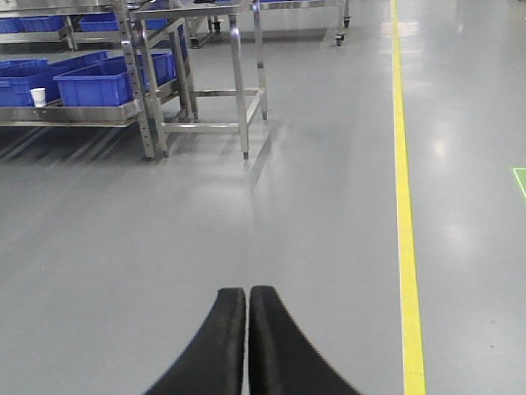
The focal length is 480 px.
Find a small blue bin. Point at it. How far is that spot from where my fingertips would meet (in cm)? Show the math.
Where the fingertips would meet: at (247, 322), depth ≈ 12.0 cm
Small blue bin: at (102, 84), depth ≈ 237.8 cm
Forward = object depth − fingertip depth = 237.8 − 12.0 = 225.8 cm
Right of the fingertips ≈ -70.9 cm
Down from the fingertips ≈ -60.9 cm
Distance = √(forward² + right² + down²) = √(225.8² + (-70.9)² + (-60.9)²) = 244.4 cm
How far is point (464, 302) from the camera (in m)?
1.547
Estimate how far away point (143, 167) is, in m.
2.589
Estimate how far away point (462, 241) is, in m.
1.819
